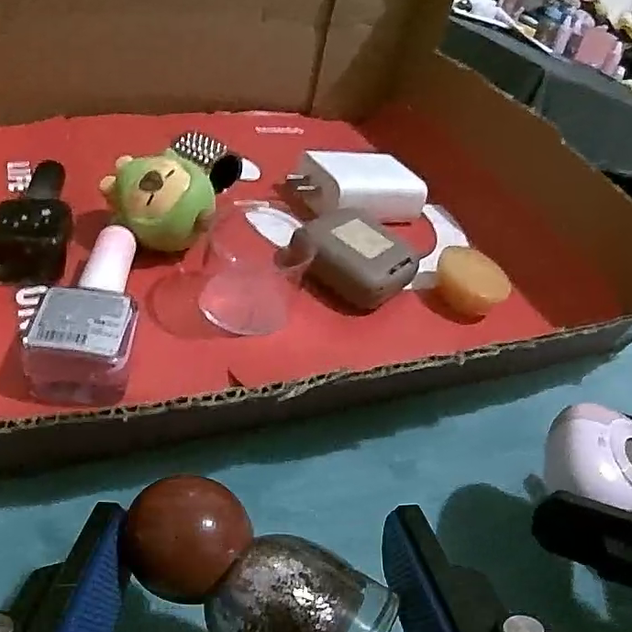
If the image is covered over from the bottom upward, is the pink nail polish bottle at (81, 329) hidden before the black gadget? Yes
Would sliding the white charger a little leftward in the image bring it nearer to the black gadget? Yes
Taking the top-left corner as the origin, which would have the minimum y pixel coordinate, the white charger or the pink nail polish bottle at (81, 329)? The white charger
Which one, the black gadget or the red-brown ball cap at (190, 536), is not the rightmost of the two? The black gadget
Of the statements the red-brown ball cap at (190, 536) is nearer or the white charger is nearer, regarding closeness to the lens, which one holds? The red-brown ball cap is nearer
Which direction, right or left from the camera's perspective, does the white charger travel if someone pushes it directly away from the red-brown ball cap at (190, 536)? Right
